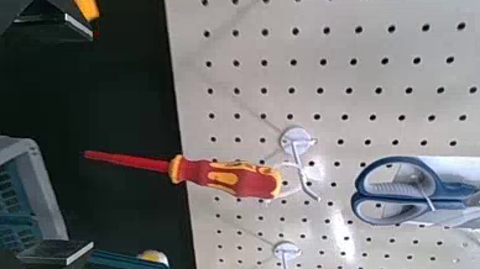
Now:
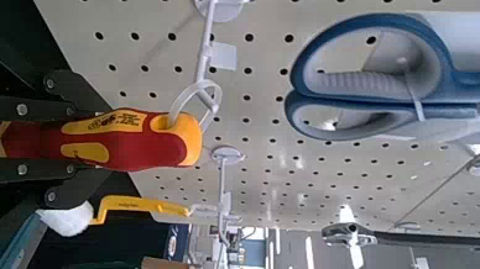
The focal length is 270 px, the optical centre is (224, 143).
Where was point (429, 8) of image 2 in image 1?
[420, 148]
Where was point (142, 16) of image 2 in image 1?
[246, 150]
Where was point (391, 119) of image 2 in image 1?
[415, 209]
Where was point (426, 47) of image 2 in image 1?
[423, 171]
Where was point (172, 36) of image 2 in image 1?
[262, 162]
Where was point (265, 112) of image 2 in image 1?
[319, 214]
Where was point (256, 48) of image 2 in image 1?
[316, 170]
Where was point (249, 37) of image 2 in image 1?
[311, 163]
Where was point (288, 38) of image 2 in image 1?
[336, 164]
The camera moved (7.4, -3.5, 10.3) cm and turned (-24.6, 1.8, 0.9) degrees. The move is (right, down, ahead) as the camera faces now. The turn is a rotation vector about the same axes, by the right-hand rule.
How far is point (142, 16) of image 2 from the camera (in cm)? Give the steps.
Match in image 1: (246, 150)
Lens distortion: small
Corrected for the turn = (246, 150) rotated by (24.6, -1.8, -0.9) degrees = (238, 28)
Shift in x = 238 - 142 = 96 px
Pixels from centre = 238 - 224 = 14 px
Depth = (focal length × move right - pixels from centre × move ahead) / shift = (270 × 7.4 - 14 × 10.3) / 96 = (1998 - 144.2) / 96 = 1853.8 / 96 = 19.3 cm
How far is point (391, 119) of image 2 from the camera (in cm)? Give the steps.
Match in image 1: (415, 209)
Lens distortion: small
Corrected for the turn = (415, 209) rotated by (24.6, -1.8, -0.9) degrees = (401, 88)
Shift in y = 88 - 119 = -31 px
Pixels from centre = 88 - 143 = -55 px
Depth = (focal length × move down - pixels from centre × move ahead) / shift = (270 × (-3.5) - (-55) × 10.3) / (-31) = (-945 - (-566.5)) / (-31) = -378.5 / (-31) = 12.2 cm
